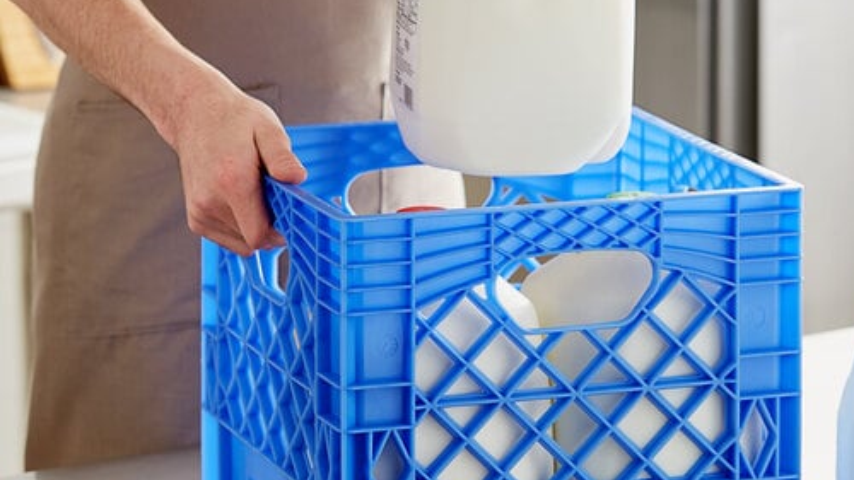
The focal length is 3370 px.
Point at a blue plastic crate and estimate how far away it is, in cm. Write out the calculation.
Position in the image: (409, 439)
Edges: (204, 409), (798, 368)
Size in pixels = √((798 - 204)² + (409 - 368)²) = 595 px
True size ≈ 40.1 cm
Depth = focal length · true size / size in pixels = 3370 · 40.1 / 595 = 227.1 cm
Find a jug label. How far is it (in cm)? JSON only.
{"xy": [405, 36], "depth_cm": 234.9}
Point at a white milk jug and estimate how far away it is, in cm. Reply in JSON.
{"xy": [514, 7], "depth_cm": 229.1}
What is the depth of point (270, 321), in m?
2.337
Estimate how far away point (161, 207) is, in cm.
300.5
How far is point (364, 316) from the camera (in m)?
2.193
